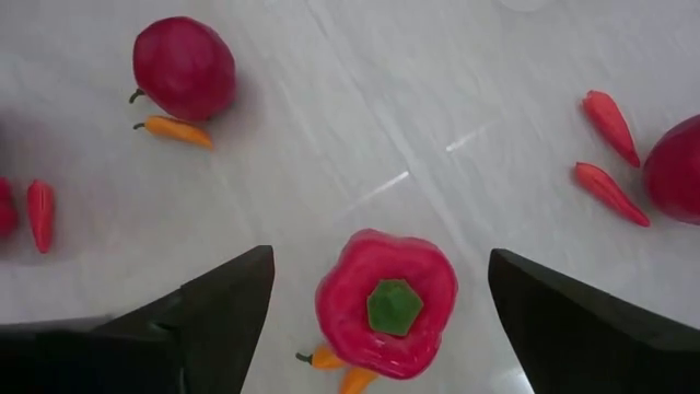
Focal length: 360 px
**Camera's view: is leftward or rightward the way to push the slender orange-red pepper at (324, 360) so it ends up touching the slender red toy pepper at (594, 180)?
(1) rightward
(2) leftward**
(1)

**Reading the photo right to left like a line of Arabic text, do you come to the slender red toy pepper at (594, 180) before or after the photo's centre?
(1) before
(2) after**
(1)

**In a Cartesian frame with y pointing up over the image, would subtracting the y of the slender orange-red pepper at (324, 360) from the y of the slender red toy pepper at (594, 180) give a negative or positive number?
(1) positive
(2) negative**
(1)

